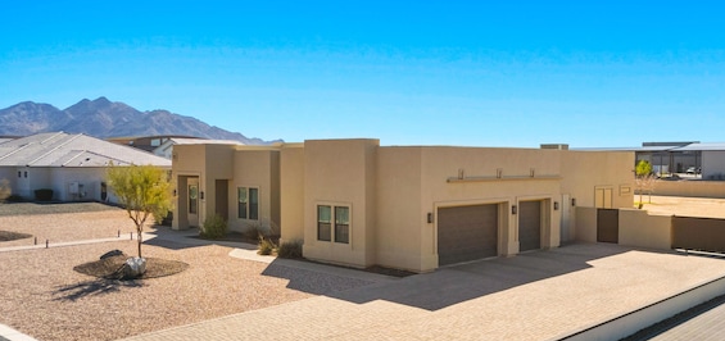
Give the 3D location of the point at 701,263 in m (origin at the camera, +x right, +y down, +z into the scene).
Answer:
(10.91, 3.00, 18.24)

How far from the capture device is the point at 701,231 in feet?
66.2

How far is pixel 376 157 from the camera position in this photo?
1759 centimetres

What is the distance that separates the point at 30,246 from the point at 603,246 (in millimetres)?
21151

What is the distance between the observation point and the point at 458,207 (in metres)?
18.0

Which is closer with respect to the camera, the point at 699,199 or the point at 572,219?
the point at 572,219

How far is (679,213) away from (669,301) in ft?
69.7

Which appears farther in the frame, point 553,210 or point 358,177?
point 553,210

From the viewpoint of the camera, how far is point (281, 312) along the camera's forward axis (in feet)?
40.3

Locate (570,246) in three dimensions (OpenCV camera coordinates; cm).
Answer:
(792, 291, 2172)

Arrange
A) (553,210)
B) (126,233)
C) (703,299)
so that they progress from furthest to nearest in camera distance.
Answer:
(126,233) → (553,210) → (703,299)

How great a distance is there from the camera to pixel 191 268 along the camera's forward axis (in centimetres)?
1729

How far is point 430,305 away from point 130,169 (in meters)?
10.4

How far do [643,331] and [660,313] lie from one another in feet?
2.78

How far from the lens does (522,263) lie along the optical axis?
18.0 metres

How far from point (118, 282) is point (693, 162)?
2580 inches

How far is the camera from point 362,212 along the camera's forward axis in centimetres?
1719

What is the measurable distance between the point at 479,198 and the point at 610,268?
14.6 feet

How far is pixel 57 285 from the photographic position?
14.9 meters

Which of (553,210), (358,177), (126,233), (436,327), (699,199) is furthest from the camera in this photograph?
(699,199)

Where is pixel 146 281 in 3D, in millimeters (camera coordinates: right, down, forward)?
(-5727, 2954, 15508)

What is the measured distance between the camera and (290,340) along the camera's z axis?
1030 centimetres

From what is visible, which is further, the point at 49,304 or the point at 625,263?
the point at 625,263
